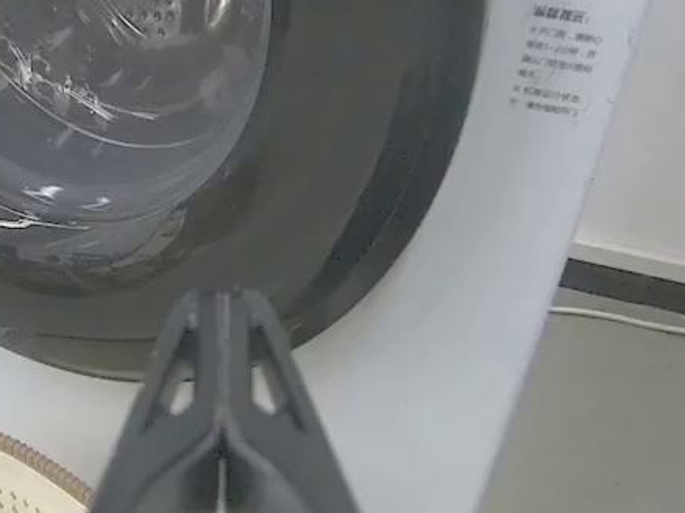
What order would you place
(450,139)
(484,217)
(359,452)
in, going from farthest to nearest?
(359,452) > (484,217) > (450,139)

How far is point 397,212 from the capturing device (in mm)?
350

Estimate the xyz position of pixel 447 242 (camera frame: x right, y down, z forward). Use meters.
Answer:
(0.052, -0.007, 0.412)

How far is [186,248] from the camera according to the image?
0.41 meters

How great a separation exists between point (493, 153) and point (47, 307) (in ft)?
0.92

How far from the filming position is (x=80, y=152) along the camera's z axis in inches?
18.64

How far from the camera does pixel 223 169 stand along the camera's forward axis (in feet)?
1.30

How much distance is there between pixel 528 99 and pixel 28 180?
315mm

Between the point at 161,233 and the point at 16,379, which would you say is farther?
the point at 16,379

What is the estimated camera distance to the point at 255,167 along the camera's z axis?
0.38 m

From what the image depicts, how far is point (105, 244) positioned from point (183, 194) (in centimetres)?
5.7

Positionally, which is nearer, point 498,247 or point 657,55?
point 498,247

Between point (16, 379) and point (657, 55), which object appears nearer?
point (16, 379)

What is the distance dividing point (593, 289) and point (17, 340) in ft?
2.47

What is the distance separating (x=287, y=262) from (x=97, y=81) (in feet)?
0.58

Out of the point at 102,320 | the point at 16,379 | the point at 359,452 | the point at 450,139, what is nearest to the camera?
the point at 450,139

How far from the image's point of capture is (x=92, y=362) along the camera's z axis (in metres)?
0.47

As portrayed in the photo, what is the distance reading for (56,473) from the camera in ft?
1.71

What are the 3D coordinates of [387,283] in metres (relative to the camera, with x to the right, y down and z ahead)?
(0.023, 0.015, 0.435)

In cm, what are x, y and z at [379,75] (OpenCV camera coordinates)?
(1.4, -7.5, 32.7)

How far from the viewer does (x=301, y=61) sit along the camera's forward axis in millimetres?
346

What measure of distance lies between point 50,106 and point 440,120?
0.28 meters

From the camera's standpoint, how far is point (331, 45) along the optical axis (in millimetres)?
335
